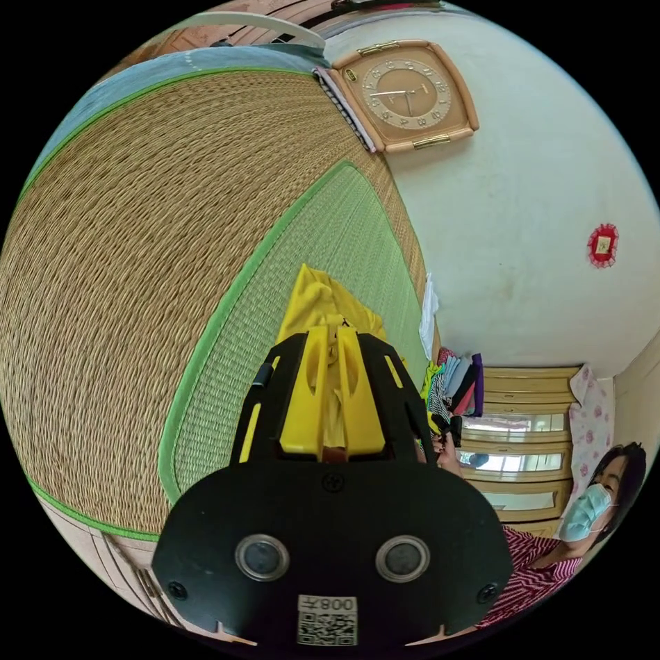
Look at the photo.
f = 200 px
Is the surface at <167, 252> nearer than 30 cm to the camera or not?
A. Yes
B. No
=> A
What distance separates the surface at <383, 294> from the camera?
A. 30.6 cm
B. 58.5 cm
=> B
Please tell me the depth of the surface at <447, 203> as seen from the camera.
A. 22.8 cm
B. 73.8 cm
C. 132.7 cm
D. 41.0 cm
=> B
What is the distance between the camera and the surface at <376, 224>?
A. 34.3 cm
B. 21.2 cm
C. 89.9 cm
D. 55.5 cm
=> D
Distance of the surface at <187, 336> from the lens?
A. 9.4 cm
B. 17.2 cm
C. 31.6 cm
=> B
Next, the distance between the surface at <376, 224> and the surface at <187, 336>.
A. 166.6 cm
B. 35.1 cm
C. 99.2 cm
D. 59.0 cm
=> D
